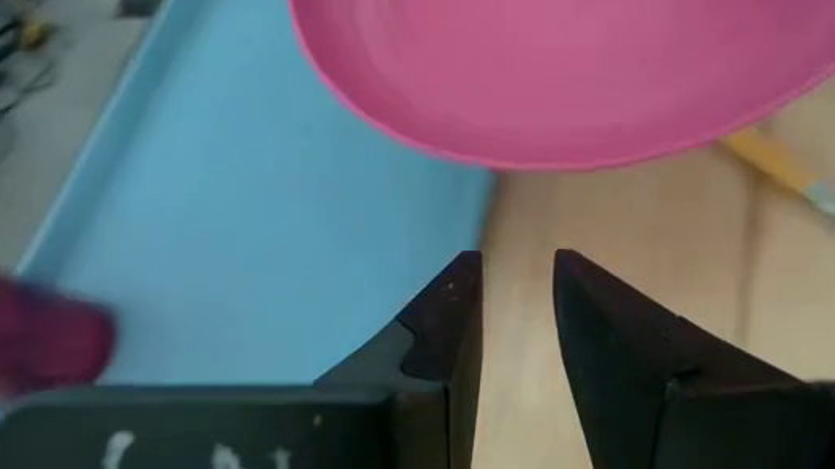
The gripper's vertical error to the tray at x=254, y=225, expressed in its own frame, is 10.0 centimetres down.
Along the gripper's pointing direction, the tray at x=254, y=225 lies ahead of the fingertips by 24.6 centimetres.
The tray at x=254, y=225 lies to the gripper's left.
